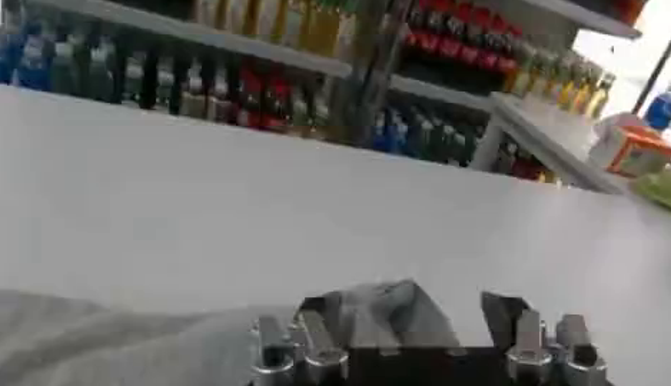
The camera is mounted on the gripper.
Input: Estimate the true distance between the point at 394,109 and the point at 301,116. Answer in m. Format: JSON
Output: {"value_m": 0.36}
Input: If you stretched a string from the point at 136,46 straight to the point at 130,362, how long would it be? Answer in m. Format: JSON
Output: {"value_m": 1.27}
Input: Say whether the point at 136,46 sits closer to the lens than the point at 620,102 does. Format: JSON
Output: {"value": true}
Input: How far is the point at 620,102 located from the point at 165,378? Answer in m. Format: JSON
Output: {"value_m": 2.43}
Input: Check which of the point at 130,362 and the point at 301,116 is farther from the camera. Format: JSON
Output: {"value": "point at 301,116"}
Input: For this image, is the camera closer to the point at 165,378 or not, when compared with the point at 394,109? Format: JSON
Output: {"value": true}
